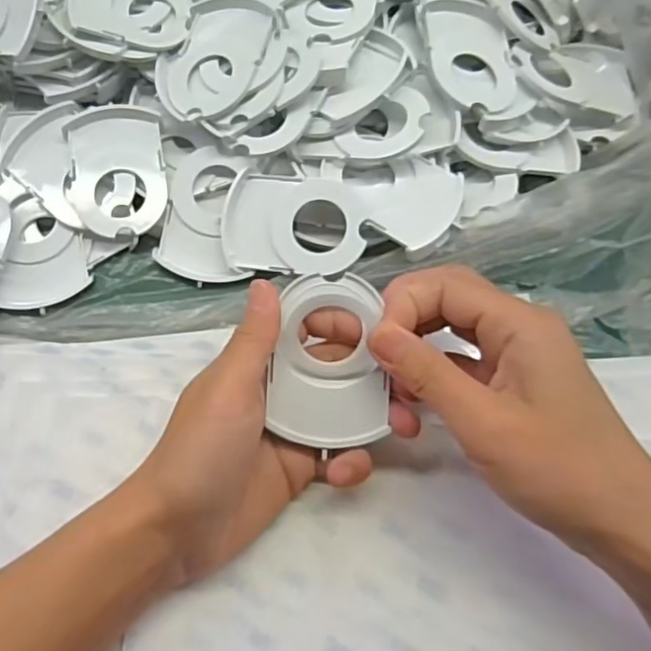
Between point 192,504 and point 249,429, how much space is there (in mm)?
36

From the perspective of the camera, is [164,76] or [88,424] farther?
[164,76]

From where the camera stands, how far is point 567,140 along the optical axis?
0.383 meters

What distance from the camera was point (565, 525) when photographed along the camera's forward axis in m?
0.244

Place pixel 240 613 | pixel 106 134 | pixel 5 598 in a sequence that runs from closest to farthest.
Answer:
pixel 5 598, pixel 240 613, pixel 106 134

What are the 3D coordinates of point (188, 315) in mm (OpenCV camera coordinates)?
(-76, -6, 329)

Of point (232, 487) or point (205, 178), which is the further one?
point (205, 178)

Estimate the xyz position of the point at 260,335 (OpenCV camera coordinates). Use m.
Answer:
(-0.029, 0.004, 0.266)

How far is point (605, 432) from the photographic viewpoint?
24.6cm

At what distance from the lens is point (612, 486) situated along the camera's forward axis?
0.238 metres

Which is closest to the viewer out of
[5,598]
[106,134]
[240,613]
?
[5,598]

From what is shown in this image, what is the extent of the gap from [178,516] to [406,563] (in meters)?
0.112

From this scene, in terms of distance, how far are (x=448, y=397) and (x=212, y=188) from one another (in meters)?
0.183

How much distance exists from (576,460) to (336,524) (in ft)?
0.377

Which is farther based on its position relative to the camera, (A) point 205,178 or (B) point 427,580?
(A) point 205,178

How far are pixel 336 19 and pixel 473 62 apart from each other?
8.7 centimetres

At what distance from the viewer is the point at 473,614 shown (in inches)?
11.79

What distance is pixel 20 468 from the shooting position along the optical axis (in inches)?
11.48

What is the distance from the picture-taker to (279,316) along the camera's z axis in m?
0.273

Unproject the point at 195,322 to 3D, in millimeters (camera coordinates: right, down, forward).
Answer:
(-72, -3, 328)

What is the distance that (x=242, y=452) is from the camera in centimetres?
25.6

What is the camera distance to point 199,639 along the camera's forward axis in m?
0.281

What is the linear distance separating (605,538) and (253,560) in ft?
0.472
